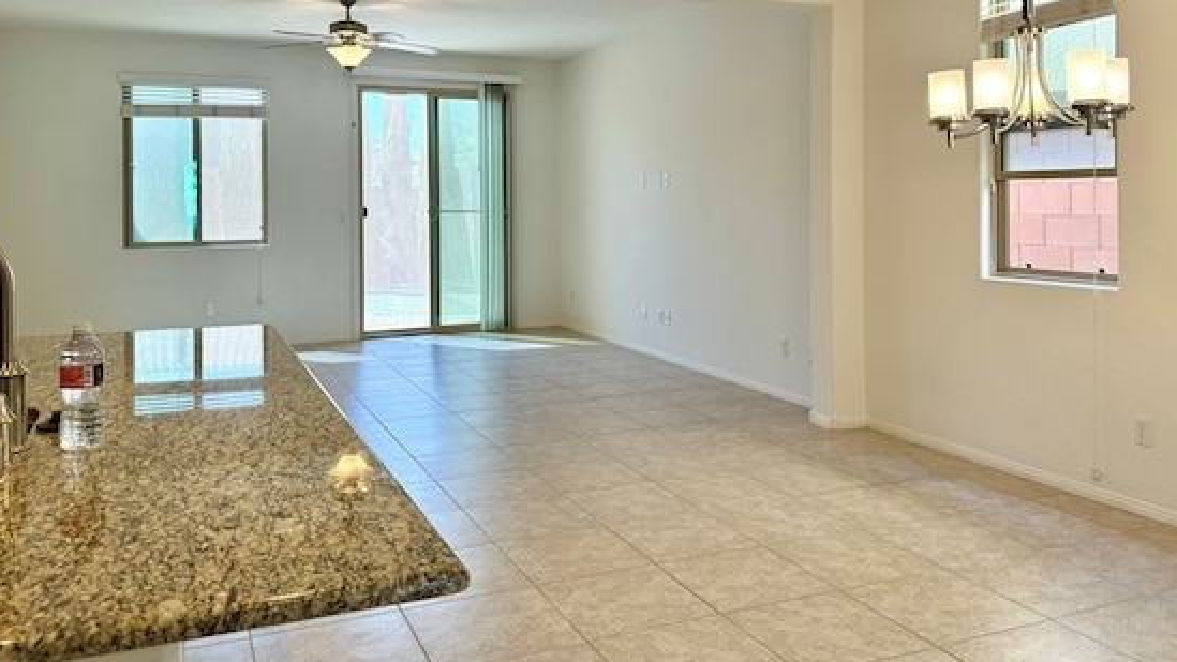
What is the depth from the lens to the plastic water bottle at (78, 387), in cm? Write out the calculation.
Opposite edges: (81, 323), (81, 451)
True span across the view ≈ 21.2 cm
Apparent span = 451 - 323 = 128 px
Focal length ≈ 930 px
Depth = focal length × true span / apparent span = 930 × 21.2 / 128 = 154.0 cm
